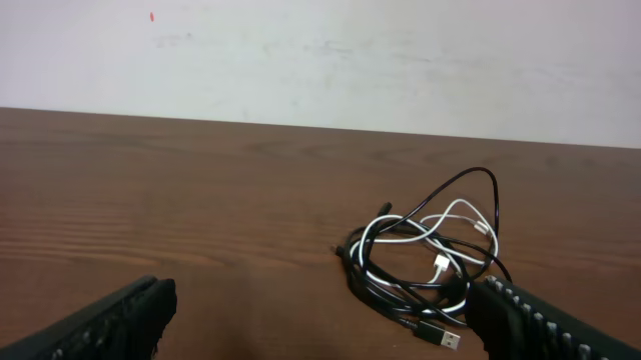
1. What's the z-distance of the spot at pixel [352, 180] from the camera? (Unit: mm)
465 millimeters
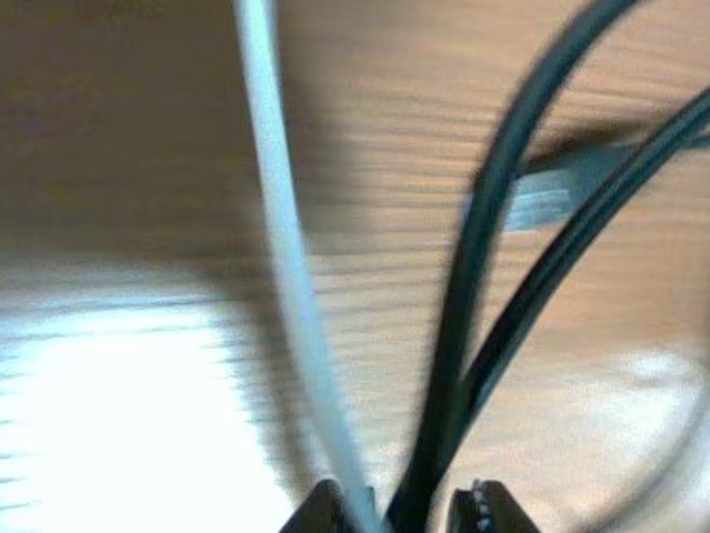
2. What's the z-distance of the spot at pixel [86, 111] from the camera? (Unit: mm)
100 millimeters
